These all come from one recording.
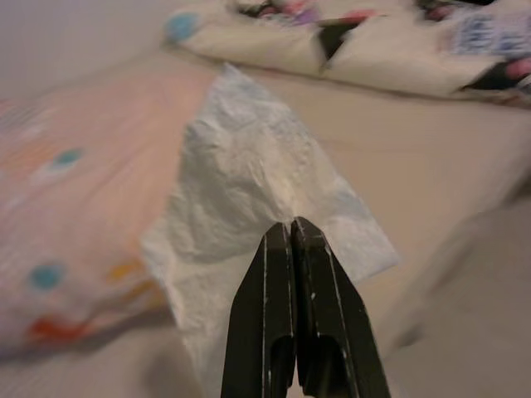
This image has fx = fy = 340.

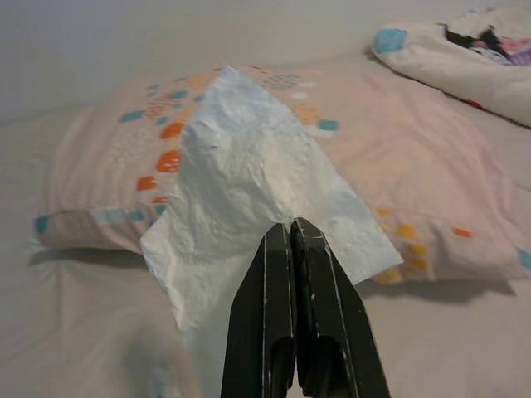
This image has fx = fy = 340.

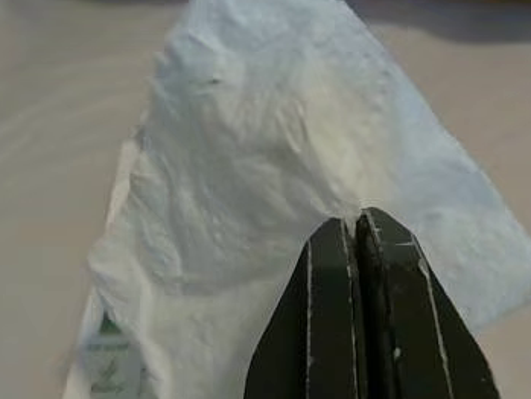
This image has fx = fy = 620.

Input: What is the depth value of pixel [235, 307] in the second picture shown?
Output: 72 millimetres.
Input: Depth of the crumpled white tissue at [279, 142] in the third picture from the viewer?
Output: 128 millimetres.
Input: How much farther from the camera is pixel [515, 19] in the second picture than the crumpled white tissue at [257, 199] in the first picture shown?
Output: 845 millimetres.
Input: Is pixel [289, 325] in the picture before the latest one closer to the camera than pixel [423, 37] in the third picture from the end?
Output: Yes.
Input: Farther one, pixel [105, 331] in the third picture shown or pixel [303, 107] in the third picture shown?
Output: Pixel [105, 331] in the third picture shown.
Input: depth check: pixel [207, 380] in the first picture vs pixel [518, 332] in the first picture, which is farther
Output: Pixel [518, 332] in the first picture.
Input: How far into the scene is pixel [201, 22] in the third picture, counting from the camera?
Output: 155 millimetres.
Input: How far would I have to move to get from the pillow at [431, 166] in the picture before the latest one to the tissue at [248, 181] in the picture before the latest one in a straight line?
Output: 309 millimetres.
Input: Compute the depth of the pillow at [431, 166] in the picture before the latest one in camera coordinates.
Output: 371 millimetres.
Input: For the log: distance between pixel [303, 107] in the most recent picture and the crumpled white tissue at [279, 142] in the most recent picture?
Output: 9 millimetres.
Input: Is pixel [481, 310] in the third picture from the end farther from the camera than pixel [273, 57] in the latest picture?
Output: Yes.
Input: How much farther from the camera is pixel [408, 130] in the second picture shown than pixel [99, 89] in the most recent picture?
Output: 56 millimetres.
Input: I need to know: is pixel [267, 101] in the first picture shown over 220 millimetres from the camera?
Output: No.
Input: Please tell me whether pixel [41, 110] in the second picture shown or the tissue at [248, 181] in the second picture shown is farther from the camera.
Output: Pixel [41, 110] in the second picture shown.
